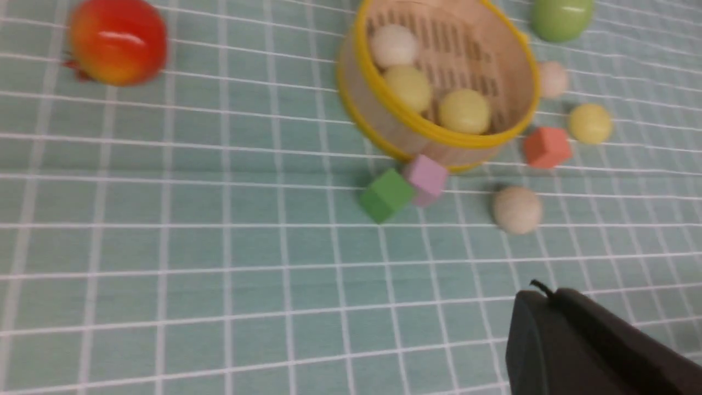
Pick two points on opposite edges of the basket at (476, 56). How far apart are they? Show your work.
True size ≈ 22.3 cm
Edges: (338, 86), (538, 86)
Apparent size = 538 - 338 = 200 px
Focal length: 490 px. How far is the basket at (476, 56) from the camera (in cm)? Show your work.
Distance = focal length × true size / apparent size = 490 × 22.3 / 200 = 54.6 cm
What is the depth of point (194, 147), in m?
0.444
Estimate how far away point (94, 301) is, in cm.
36.5
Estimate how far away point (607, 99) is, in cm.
69.8
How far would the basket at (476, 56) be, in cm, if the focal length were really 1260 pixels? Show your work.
Distance = focal length × true size / apparent size = 1260 × 22.3 / 200 = 140.5 cm
